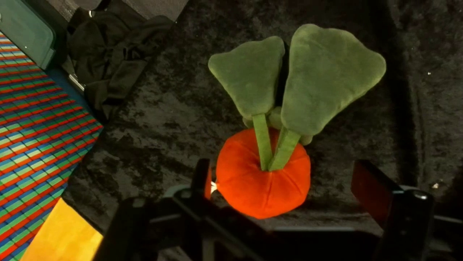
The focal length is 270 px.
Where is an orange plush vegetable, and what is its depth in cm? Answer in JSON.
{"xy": [264, 188], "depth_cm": 19.5}
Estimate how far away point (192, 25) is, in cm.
24.1
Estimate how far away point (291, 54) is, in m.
0.18
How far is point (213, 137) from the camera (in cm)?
27.3
